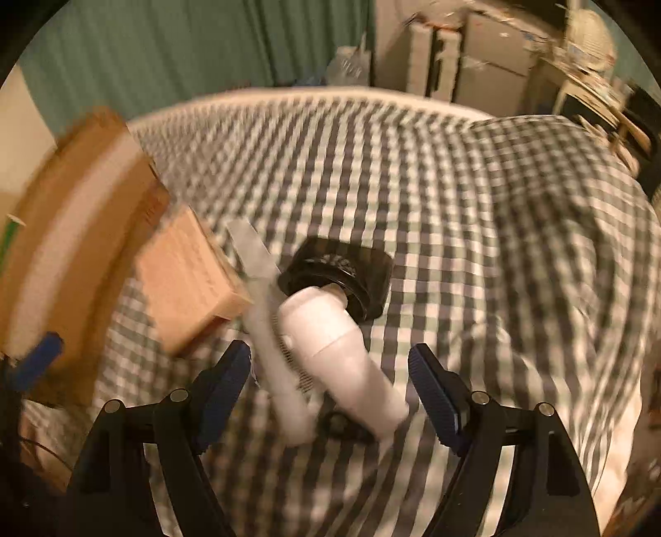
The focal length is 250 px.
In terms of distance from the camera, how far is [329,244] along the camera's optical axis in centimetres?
18.3

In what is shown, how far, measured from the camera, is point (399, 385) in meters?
0.16

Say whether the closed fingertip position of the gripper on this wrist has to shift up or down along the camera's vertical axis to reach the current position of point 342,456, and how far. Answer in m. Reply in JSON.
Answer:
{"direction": "down", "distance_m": 0.075}

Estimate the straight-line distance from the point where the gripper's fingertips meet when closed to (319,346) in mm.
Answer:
15

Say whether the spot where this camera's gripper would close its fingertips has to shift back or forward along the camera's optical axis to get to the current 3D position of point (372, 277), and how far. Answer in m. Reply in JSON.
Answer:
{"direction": "forward", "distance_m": 0.040}

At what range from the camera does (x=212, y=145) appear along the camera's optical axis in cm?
27.5

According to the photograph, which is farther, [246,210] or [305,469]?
[246,210]

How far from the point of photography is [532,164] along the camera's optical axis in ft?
0.57

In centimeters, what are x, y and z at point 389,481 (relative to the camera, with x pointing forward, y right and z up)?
(11.6, 3.6, -12.1)

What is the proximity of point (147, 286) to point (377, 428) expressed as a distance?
205 millimetres

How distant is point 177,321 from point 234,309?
0.05 metres

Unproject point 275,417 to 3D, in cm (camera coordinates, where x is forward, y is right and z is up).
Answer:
(15.3, -3.7, -9.2)

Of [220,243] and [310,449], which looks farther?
[220,243]

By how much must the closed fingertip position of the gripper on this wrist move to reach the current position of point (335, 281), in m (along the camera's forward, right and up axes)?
(0.032, 0.002, 0.037)

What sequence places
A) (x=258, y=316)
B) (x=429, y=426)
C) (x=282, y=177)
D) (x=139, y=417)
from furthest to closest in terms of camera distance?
(x=282, y=177) > (x=258, y=316) > (x=429, y=426) > (x=139, y=417)

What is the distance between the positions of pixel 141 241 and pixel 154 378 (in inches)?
5.70

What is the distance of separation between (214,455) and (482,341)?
0.691 feet

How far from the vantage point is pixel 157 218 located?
228 mm

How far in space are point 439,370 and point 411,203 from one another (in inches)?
6.32

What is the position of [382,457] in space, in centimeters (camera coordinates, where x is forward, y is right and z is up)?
(13.2, 3.3, -11.2)

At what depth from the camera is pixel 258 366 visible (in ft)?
0.55

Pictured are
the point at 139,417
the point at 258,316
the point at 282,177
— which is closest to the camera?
the point at 139,417

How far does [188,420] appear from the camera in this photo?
0.202ft

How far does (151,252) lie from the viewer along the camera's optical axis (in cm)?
18.6

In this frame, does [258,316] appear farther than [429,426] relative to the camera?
Yes

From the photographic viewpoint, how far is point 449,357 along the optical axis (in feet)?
0.53

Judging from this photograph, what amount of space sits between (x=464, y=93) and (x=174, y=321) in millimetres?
1594
